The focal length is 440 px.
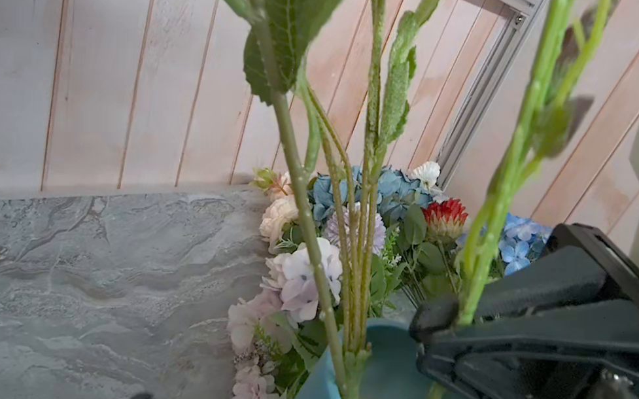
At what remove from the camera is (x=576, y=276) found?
172 mm

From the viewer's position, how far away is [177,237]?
526 mm

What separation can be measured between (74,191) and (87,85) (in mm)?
126

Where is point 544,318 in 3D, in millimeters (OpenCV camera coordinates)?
(82, 40, 153)

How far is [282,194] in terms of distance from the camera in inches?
23.26

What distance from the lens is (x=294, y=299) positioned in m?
0.382

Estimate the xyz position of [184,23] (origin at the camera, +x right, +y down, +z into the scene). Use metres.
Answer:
(-0.151, -0.190, 0.512)

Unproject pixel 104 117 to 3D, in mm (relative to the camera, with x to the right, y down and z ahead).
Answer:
(-239, -90, 531)

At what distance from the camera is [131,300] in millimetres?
445

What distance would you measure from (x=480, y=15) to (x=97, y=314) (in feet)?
2.333

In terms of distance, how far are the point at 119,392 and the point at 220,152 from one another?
0.330 m

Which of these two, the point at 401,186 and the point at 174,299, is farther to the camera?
the point at 401,186

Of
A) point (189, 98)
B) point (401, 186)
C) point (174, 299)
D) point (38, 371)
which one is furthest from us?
point (401, 186)

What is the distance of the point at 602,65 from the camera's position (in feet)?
2.256

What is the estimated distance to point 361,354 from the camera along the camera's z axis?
0.182 metres

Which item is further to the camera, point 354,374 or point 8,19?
point 8,19

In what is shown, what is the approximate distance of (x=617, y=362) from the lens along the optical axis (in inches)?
5.63

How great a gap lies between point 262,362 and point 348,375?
0.225m

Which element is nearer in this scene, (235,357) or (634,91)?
(235,357)

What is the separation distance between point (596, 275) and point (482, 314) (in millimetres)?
52

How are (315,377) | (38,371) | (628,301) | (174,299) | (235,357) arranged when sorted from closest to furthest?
(628,301), (315,377), (38,371), (235,357), (174,299)

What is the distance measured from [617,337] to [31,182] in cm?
57.4

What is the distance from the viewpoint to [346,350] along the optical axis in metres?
0.183
